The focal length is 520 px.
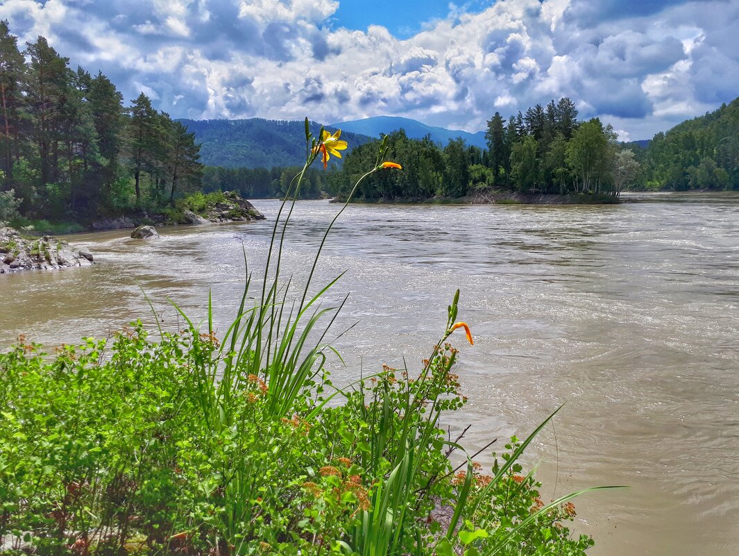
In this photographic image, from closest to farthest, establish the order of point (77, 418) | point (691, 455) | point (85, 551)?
point (85, 551) → point (77, 418) → point (691, 455)

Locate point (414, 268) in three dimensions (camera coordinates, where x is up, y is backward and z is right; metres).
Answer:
(0.29, -16.72, 1.46)

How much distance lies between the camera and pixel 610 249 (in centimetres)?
2044

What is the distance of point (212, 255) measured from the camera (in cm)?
2227

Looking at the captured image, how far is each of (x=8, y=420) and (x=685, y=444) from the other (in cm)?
517

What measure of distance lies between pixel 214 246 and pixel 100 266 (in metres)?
8.22

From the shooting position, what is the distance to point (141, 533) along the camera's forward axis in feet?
7.34

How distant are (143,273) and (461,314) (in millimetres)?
11413

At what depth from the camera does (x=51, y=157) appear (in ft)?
154

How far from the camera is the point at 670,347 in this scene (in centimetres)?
754

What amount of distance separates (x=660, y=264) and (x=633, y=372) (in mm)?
10954

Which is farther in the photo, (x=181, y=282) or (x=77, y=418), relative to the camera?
(x=181, y=282)

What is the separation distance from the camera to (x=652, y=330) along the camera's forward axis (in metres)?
8.45

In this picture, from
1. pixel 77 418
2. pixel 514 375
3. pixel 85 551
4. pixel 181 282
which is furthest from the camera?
pixel 181 282

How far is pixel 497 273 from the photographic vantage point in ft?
49.8

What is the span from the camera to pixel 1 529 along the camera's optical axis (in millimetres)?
1990

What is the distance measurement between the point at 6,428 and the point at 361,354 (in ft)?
17.9

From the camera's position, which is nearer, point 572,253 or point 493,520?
point 493,520

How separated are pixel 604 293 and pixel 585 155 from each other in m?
70.8

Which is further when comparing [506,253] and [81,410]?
[506,253]

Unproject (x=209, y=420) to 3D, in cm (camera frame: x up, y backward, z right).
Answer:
(-75, -271, -84)

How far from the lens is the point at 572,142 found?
77250 millimetres

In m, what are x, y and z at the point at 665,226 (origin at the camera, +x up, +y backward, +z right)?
(3.09, -31.08, 17.81)
